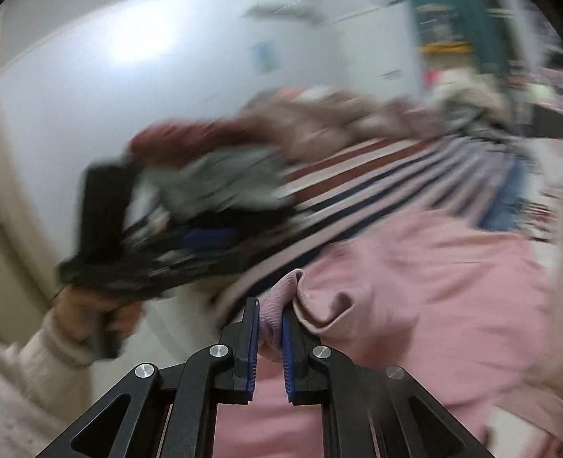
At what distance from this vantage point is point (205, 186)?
36.0 cm

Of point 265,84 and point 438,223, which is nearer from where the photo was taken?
point 438,223

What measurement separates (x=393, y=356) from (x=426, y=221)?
29.7 centimetres

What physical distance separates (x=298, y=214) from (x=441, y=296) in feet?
1.02

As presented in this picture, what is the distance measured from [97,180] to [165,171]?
0.20 m

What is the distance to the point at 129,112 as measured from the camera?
5.634 feet

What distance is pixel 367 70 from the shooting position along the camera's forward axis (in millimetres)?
2679

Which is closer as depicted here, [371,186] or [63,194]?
[371,186]

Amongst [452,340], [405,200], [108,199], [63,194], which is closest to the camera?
[108,199]

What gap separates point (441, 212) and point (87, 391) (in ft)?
4.34

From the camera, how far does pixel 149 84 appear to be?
1.74m

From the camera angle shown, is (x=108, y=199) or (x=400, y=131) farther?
(x=400, y=131)

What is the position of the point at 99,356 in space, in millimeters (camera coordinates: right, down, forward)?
(-198, 137, 177)

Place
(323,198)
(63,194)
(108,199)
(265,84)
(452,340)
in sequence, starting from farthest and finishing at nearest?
1. (265,84)
2. (63,194)
3. (323,198)
4. (452,340)
5. (108,199)

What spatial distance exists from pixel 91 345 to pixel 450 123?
2.08m

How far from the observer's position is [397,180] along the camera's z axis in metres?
0.62

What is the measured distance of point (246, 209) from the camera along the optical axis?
1.323ft

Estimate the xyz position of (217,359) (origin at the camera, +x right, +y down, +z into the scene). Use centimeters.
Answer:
(-2.2, 4.6, 7.3)

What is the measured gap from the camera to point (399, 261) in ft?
1.06

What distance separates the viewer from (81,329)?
16.5 centimetres

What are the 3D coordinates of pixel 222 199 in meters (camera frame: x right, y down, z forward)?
(-0.096, -0.049, 0.380)

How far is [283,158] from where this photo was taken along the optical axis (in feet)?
2.82

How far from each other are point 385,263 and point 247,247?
0.23 meters
